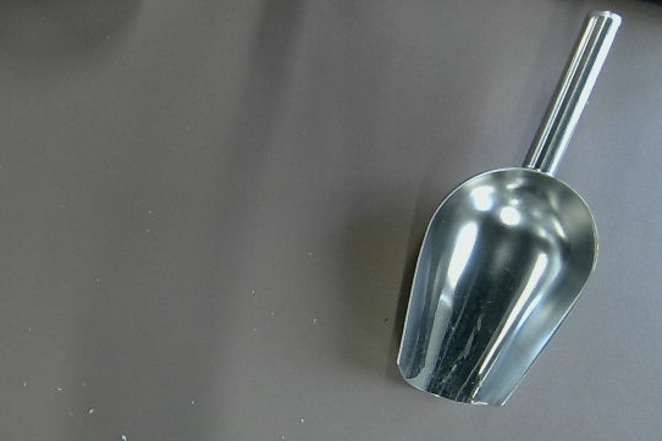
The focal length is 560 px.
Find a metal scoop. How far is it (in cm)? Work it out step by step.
Position in the image: (508, 252)
Opposite edges: (478, 176), (595, 254)
Apparent size = √((595 - 478)² + (254 - 176)²) = 141 px
Actual size ≈ 7.9 cm
Depth = focal length × actual size / apparent size = 560 × 7.9 / 141 = 31.4 cm
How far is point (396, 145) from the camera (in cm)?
36.1
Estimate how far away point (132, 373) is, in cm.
35.9
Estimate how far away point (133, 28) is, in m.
0.36
